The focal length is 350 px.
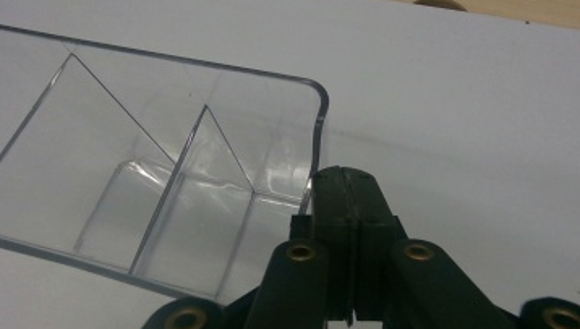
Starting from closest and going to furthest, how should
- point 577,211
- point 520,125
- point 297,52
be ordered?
1. point 577,211
2. point 520,125
3. point 297,52

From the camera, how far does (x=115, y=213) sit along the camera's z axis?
0.649 feet

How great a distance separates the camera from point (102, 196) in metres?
0.203

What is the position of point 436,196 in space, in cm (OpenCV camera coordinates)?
(7.6, 1.7, 17.8)

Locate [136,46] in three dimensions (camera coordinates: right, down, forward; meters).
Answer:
(-0.106, -0.082, 0.253)

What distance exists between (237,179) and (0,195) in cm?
14.0

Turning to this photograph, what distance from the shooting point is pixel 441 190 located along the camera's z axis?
179mm

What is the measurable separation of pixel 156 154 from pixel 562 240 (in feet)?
0.722

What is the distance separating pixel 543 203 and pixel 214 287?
17.0 cm

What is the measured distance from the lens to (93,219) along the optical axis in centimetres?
19.8

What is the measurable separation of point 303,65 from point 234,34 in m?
0.057

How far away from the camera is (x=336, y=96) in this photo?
0.213 m

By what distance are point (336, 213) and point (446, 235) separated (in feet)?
0.364

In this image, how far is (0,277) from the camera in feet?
0.620

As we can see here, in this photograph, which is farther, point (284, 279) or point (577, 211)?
point (577, 211)

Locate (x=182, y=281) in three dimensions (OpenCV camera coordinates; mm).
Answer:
(-53, 58, 175)

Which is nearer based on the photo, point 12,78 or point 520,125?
point 520,125

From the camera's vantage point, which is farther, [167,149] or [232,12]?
[232,12]

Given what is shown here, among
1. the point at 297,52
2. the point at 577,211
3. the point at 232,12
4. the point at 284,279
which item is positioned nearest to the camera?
the point at 284,279

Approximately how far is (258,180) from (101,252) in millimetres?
90

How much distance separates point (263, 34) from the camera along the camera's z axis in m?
0.243

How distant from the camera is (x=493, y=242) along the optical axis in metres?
0.165

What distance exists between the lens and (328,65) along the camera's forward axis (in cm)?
22.4
